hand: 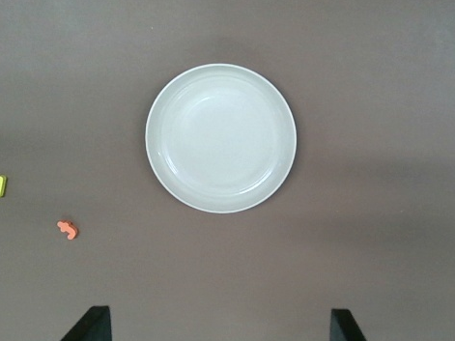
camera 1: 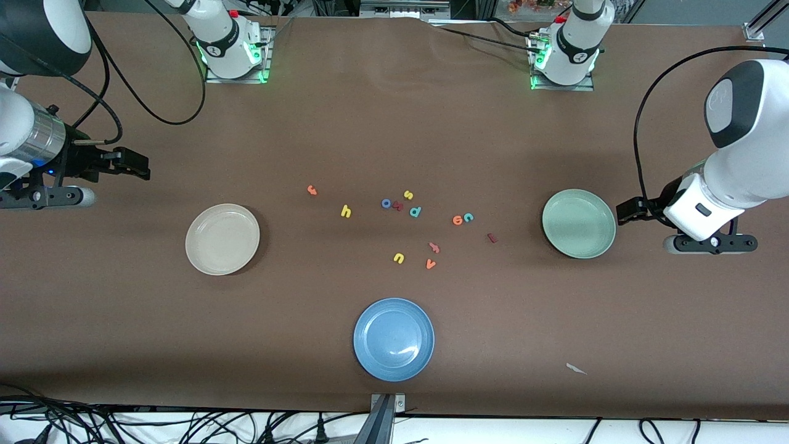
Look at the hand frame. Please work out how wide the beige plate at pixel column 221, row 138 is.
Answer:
about 0.200m
